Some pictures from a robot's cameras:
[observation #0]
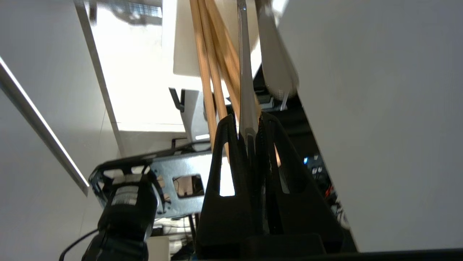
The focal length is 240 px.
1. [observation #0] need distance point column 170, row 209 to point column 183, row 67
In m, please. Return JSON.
{"estimate_m": 0.355}
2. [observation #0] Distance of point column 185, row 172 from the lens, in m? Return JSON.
{"estimate_m": 0.448}
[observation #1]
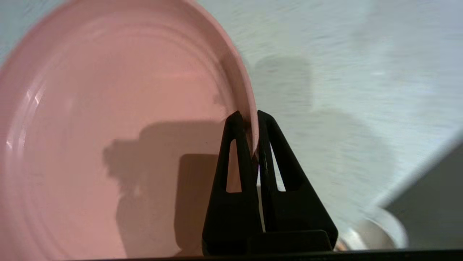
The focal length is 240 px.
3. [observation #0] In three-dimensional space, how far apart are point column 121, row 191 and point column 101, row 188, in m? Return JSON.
{"estimate_m": 0.058}
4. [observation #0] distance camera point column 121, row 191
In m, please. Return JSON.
{"estimate_m": 0.420}
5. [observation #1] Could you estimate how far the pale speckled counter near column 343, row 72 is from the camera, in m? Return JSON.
{"estimate_m": 0.194}
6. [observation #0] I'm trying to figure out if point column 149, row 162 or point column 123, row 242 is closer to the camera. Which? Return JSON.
{"estimate": "point column 123, row 242"}
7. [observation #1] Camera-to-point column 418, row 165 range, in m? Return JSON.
{"estimate_m": 0.179}
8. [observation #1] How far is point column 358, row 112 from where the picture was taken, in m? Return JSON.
{"estimate_m": 0.188}
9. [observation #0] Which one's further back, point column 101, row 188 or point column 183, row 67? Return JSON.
{"estimate": "point column 101, row 188"}
